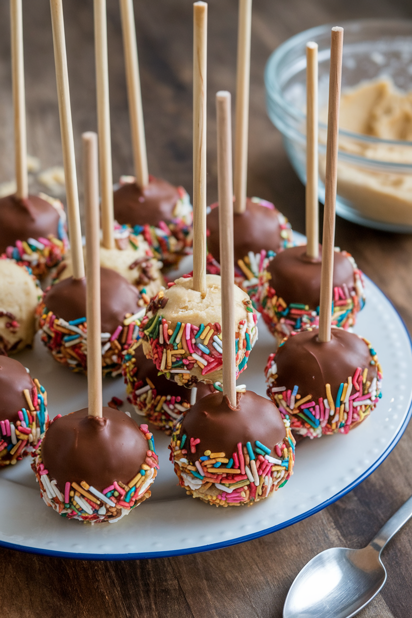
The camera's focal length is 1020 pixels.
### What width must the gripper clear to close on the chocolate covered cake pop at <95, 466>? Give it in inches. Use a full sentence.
Measured across, the chocolate covered cake pop at <95, 466> comes to 1.6 in.

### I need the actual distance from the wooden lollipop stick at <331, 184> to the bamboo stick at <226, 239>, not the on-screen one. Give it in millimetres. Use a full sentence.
The Euclidean distance from the wooden lollipop stick at <331, 184> to the bamboo stick at <226, 239> measures 55 mm.

